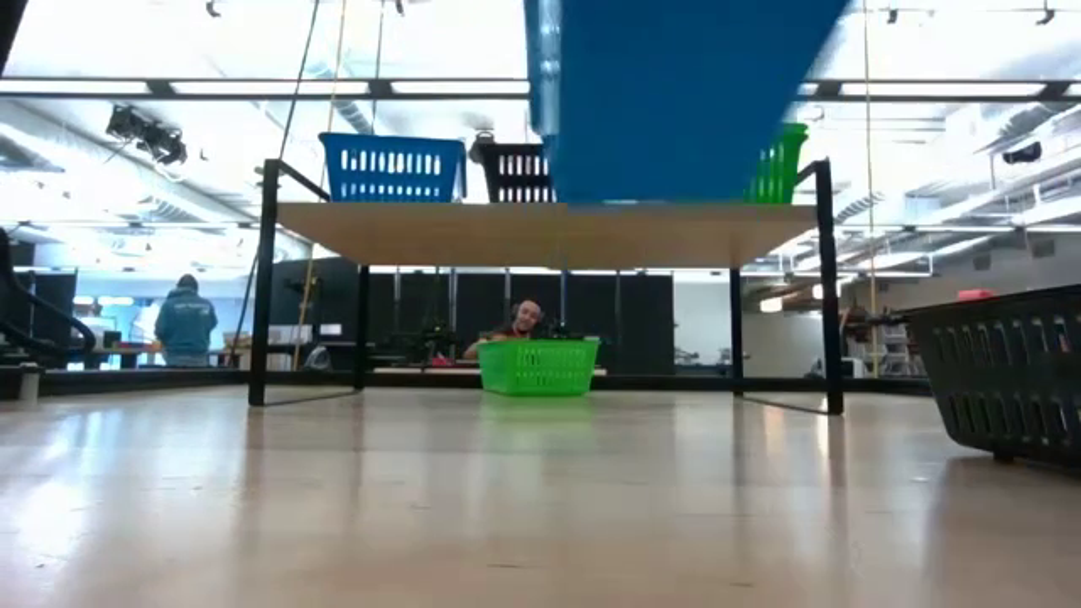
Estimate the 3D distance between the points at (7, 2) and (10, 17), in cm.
0.9
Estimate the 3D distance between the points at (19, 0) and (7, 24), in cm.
1.6
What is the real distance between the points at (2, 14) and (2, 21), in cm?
0.4
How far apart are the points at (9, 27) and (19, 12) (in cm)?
1.1
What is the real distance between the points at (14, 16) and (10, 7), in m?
0.005
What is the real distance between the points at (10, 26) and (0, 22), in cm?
0.5
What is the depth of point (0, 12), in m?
0.33
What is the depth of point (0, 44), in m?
0.34
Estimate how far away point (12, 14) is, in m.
0.34
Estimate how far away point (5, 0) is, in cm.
33.0
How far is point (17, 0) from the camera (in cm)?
33.3
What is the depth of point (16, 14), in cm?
33.6
